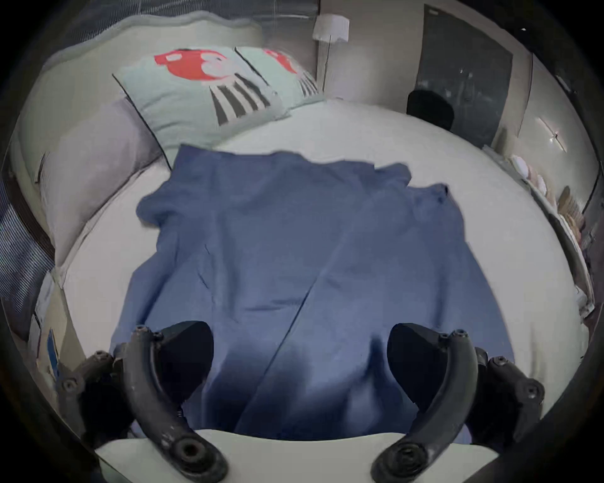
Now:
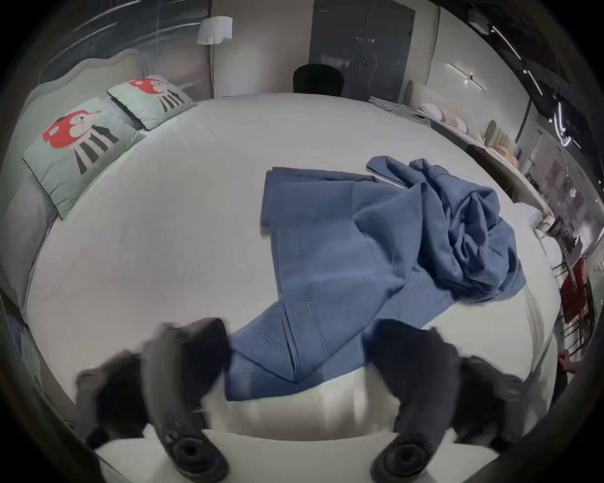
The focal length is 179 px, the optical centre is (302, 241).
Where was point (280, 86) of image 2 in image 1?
[386, 101]
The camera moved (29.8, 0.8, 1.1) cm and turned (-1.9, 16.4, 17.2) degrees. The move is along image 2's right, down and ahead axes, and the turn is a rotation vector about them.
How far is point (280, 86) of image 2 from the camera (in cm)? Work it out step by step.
Same point in image 1: (386, 101)
Lens distortion: too large to triangulate
Depth ≈ 182.0 cm
